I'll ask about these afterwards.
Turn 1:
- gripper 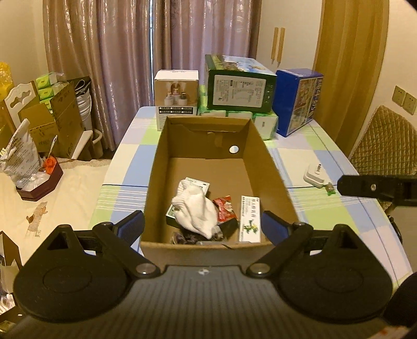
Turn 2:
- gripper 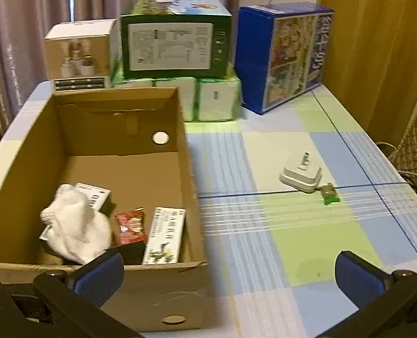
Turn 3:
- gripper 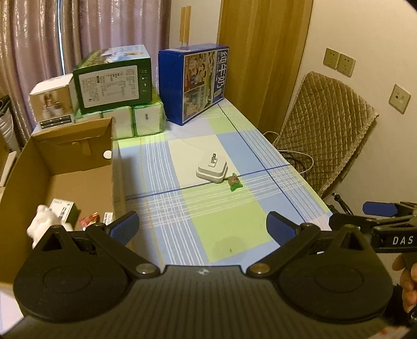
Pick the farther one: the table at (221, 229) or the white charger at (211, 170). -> It would be the white charger.
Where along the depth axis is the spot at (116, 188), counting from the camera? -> The depth is 10.4 in.
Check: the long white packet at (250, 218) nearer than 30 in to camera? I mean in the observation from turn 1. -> Yep
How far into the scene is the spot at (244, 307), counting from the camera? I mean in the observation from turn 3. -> Its depth is about 1.7 in.
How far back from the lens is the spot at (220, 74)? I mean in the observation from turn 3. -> Its depth is about 26.1 in.
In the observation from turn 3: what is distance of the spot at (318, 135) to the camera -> It's 31.4 in away.
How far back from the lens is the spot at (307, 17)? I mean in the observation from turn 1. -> Roughly 24.4 in.
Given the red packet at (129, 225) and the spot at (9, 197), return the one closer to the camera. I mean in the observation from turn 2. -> It's the spot at (9, 197).
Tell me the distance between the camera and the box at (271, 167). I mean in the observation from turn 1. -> Maybe 13.6 in.
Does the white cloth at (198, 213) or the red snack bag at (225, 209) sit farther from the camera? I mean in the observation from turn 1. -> Probably the red snack bag.
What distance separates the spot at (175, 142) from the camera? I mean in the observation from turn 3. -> That's 21.0 in.
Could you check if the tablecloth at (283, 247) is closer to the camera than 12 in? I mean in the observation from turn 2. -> Nope
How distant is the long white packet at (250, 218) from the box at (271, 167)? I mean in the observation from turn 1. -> Roughly 4.2 in.
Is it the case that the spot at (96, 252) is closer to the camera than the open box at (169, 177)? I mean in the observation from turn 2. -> Yep
